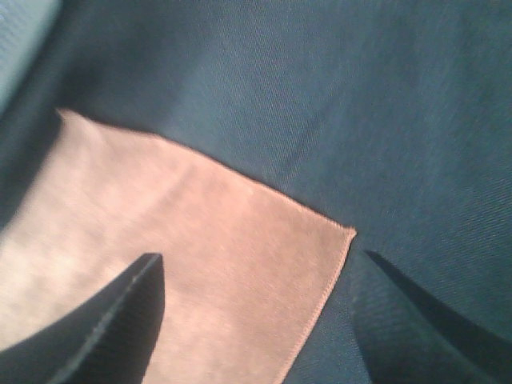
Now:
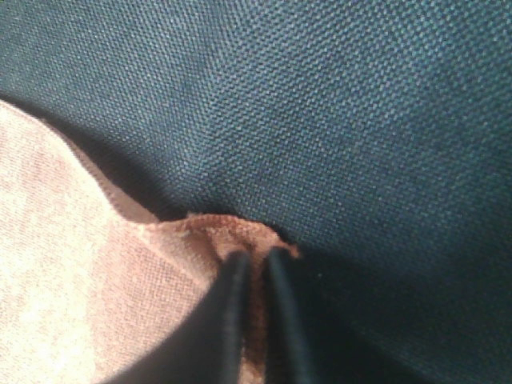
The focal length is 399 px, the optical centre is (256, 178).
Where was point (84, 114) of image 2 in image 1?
[238, 157]
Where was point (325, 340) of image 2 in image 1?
on the gripper
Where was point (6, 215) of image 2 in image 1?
[193, 193]
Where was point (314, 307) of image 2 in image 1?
on the gripper
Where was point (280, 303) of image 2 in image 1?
on the gripper
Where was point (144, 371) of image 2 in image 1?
on the gripper
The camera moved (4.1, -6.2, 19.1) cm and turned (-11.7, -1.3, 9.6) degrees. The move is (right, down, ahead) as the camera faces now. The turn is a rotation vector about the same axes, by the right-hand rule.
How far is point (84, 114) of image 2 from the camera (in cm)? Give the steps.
Match in image 1: (238, 157)
Lens distortion: small
Without the rotation = (238, 157) rotated by (11.7, 1.3, -9.6) degrees = (236, 76)
Parallax in x = 236 − 84 = 152 px
Pixels from centre = 236 − 256 = -20 px
Depth = (focal length × move right − pixels from centre × move ahead) / parallax = (399 × 4.1 − (-20) × 19.1) / 152 = (1635.9 − (-382)) / 152 = 2017.9 / 152 = 13.3 cm
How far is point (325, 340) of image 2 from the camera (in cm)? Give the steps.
Match in image 1: it moves with the camera, so can't triangulate
Estimated depth ≈ 7.3 cm
